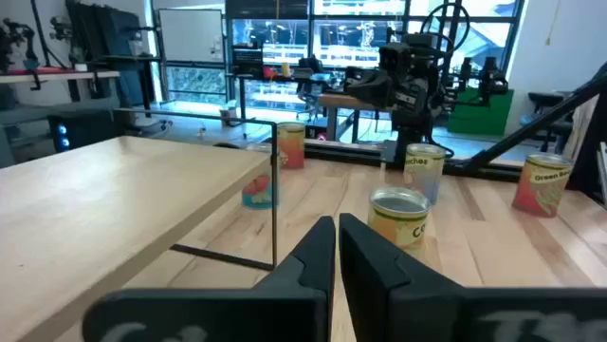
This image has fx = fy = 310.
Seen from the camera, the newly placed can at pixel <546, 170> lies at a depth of 0.51 m.
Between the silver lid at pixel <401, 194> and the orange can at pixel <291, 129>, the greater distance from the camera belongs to the orange can.
